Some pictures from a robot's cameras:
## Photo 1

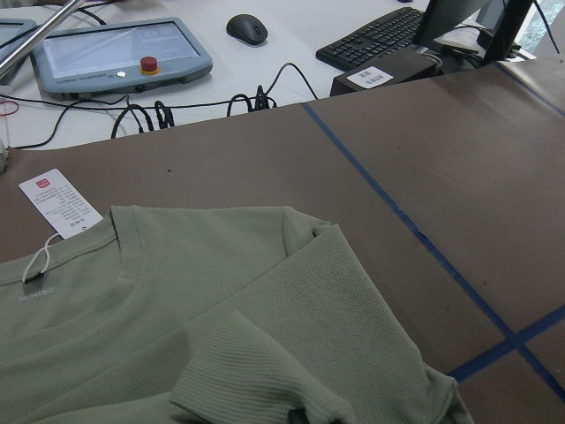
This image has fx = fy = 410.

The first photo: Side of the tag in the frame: left.
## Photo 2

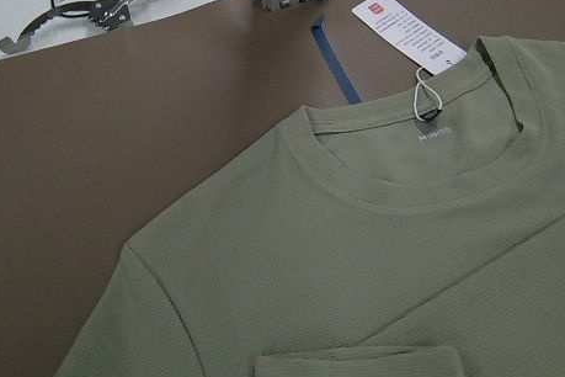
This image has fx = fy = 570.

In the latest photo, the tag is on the right.
